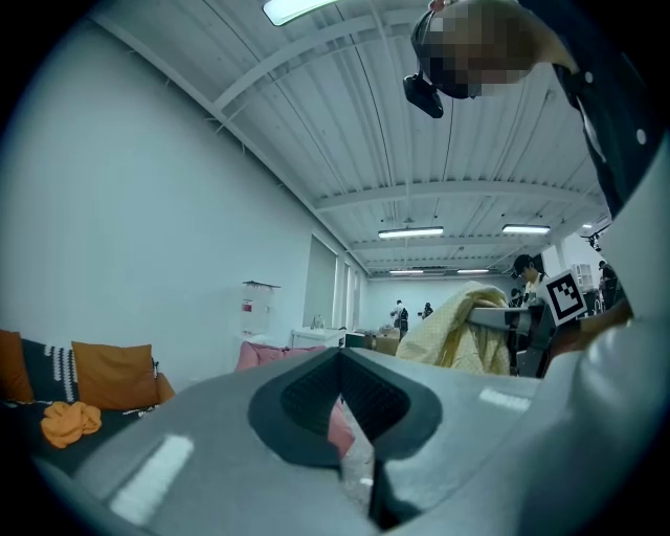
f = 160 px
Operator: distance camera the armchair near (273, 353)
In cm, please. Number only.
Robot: 98.7
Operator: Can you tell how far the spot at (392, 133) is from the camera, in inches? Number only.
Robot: 49.9
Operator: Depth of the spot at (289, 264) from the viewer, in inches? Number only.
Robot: 82.5
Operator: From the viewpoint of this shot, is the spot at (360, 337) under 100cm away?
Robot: nope
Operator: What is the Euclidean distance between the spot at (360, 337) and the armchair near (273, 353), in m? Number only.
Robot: 2.164
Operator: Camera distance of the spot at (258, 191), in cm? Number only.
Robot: 161.7
